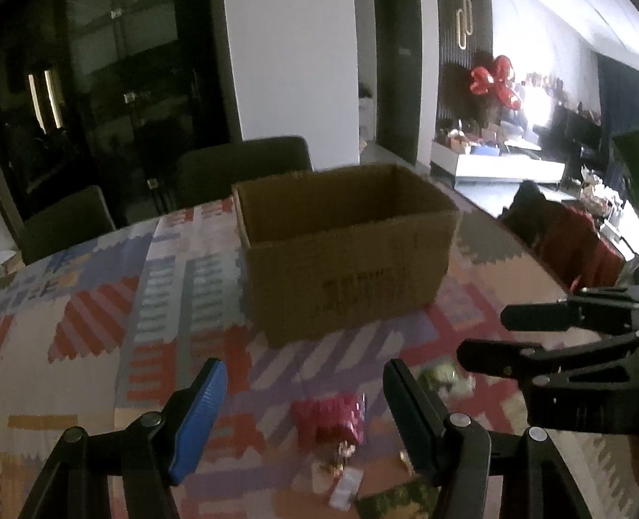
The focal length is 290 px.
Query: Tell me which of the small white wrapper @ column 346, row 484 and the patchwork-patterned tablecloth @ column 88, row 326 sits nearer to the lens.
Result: small white wrapper
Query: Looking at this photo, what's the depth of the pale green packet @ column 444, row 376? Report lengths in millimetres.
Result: 283
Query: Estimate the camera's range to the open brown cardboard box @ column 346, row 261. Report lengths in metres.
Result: 0.280
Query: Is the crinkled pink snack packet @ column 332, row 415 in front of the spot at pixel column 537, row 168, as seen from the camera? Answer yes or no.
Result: yes
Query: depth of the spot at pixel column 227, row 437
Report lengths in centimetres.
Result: 24.5
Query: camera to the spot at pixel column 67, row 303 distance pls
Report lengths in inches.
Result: 15.9
